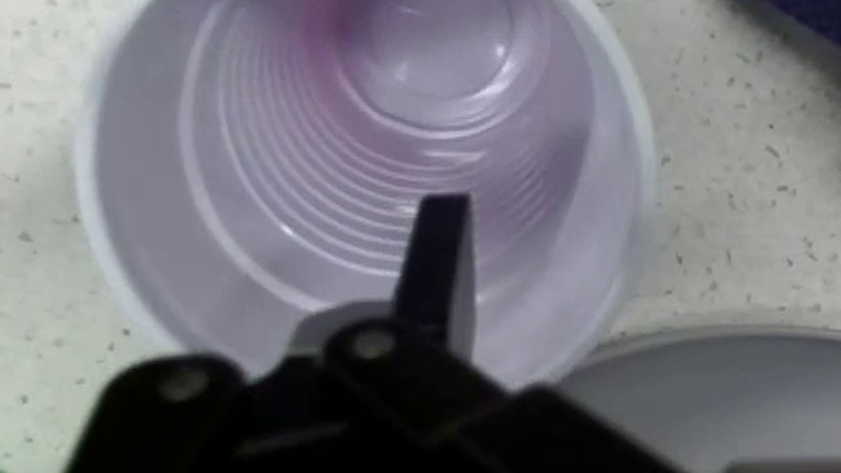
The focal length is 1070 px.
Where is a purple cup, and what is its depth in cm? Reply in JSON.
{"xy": [364, 62], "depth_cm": 28.6}
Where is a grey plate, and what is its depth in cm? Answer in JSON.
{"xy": [730, 397], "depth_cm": 31.0}
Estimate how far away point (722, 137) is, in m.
0.293
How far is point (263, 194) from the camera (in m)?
0.221
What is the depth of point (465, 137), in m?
0.290
